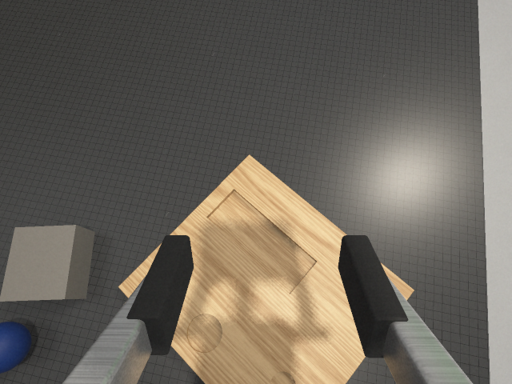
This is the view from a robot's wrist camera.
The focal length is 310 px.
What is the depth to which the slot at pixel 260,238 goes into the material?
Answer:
0.7 cm
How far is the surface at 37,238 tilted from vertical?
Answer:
90 degrees
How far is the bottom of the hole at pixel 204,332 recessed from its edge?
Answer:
0.4 cm
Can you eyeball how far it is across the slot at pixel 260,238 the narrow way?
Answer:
4.1 cm
